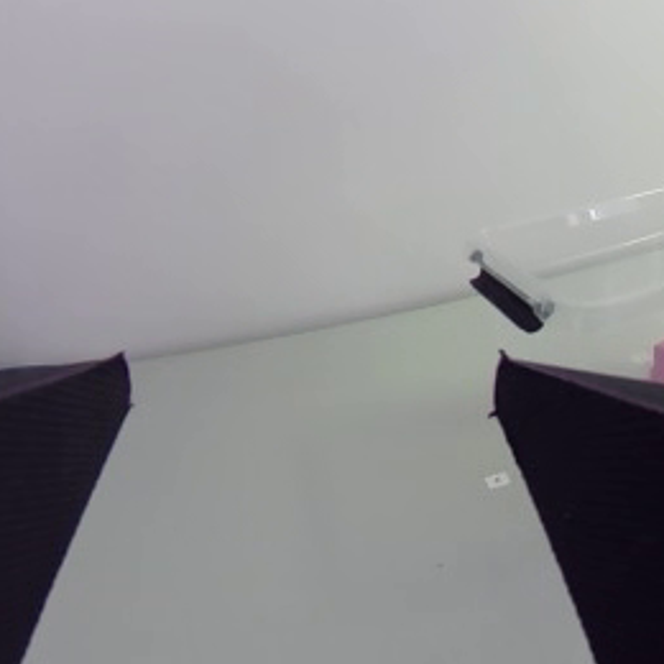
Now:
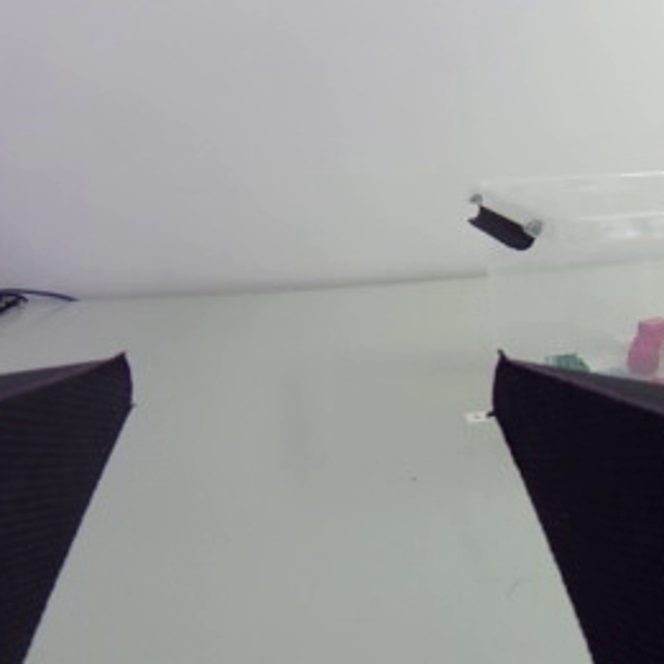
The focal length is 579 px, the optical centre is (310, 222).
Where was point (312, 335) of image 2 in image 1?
[320, 392]
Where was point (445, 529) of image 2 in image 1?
[479, 619]
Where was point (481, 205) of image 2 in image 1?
[482, 266]
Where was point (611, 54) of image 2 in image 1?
[595, 43]
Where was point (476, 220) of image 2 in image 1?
[478, 283]
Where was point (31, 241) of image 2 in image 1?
[20, 318]
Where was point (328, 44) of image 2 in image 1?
[295, 76]
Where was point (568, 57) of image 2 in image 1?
[550, 53]
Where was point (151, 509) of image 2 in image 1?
[185, 626]
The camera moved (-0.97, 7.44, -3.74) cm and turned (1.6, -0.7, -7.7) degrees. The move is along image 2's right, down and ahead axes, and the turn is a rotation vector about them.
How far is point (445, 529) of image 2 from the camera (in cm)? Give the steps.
Match in image 1: (479, 619)
Lens distortion: too large to triangulate
Depth by eye ≈ 31.4 cm
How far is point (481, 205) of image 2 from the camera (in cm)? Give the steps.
Match in image 1: (482, 266)
Lens distortion: small
Without the rotation = (482, 266) rotated by (-1.6, 0.7, 7.7) degrees = (482, 306)
Shift in y = 306 - 205 = 101 px
Pixels from centre = 306 - 222 = 84 px
Depth = (focal length · move down - pixels from centre · move ahead) / shift = (579 · 7.44 - 84 · (-3.74)) / 101 = (4307.76 - (-314.16)) / 101 = 4621.92 / 101 = 45.8 cm
